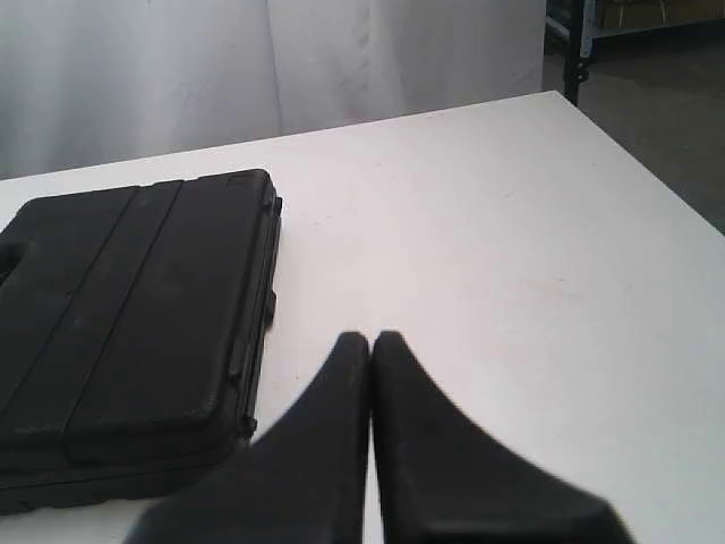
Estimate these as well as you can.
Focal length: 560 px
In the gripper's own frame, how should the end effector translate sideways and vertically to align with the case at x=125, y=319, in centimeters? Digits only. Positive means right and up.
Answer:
(-13.8, -8.0)
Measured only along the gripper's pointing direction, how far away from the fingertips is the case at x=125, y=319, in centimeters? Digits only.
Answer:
19.5
